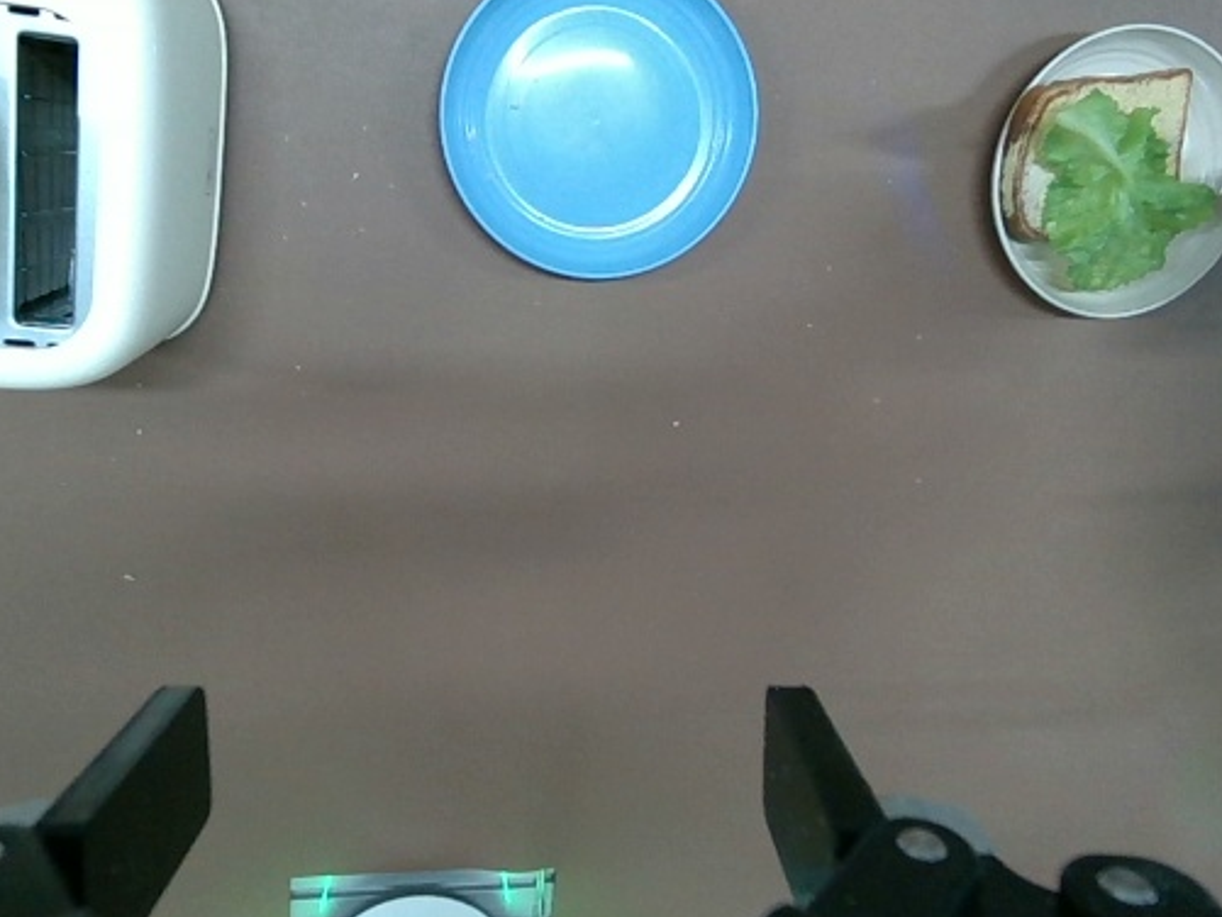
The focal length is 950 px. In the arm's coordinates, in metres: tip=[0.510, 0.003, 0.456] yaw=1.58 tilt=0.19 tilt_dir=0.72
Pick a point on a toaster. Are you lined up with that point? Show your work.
Toaster: pixel (93, 35)
Spot straight below the gripper: (442, 281)
Error right in the image ≈ -0.148 m
Error up in the image ≈ 0.140 m
Image right, in the arm's axes = (cos(yaw), sin(yaw)) = (cos(1.58), sin(1.58)) = (-0.009, 1.000)
Image up, in the arm's axes = (-sin(yaw), cos(yaw)) = (-1.000, -0.009)
Move = error right * image right + error up * image up = -0.148 * (-0.009, 1.000) + 0.140 * (-1.000, -0.009) = (-0.139, -0.149) m
Target = tip + move = (0.510, 0.003) + (-0.139, -0.149) = (0.371, -0.146) m
Distance to move = sqrt((-0.139)^2 + (-0.149)^2) = 0.204 m
Lined up (within 0.02 m)? 0.204 >= 0.02, so no
